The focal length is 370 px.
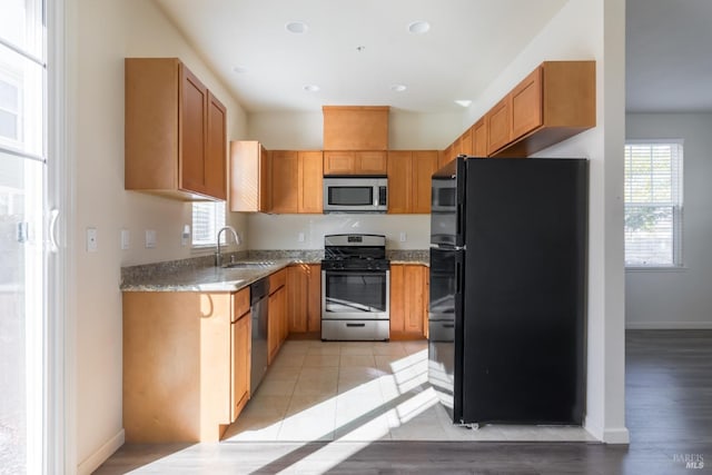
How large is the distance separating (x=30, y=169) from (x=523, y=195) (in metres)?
2.51

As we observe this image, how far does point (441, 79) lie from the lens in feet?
12.2

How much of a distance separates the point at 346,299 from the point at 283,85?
7.98 feet

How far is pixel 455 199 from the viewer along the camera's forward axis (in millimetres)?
2295

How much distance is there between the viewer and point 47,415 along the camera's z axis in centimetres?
164

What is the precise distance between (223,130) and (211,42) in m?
0.74

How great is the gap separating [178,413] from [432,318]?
71.2 inches

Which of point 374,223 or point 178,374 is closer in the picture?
point 178,374

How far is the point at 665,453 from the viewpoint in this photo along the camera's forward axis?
2.02 m

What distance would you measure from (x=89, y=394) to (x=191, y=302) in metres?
0.62

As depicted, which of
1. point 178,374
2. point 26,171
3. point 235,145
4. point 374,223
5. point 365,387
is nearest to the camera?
point 26,171

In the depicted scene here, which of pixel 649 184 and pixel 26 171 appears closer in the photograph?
pixel 26 171

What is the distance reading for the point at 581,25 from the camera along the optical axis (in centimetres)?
232

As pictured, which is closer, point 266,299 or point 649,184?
point 266,299

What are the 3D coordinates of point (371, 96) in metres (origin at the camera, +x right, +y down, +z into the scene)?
(0.17, -1.59, 4.16)

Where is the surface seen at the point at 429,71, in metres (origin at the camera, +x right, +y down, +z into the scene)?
(0.71, -1.59, 3.54)

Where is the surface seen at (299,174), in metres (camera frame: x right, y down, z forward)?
(-0.69, -0.78, 4.56)

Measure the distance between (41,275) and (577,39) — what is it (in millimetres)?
3226

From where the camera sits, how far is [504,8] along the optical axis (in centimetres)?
253

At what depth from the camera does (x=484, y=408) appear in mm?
2232

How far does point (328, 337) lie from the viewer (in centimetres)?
423

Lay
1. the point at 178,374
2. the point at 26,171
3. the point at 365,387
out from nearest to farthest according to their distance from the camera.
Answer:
the point at 26,171
the point at 178,374
the point at 365,387

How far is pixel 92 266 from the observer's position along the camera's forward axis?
73.0 inches
